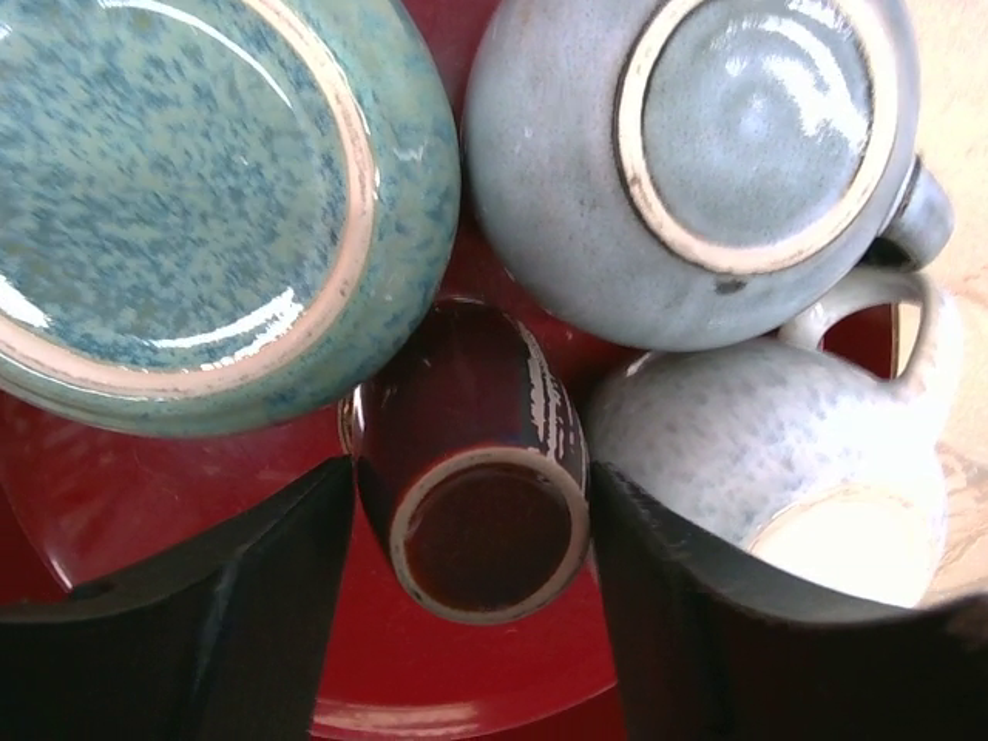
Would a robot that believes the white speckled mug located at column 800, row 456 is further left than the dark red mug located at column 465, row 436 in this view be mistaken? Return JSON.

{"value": "yes"}

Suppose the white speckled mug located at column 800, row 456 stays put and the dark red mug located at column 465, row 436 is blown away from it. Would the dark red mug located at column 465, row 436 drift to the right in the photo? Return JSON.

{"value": "no"}

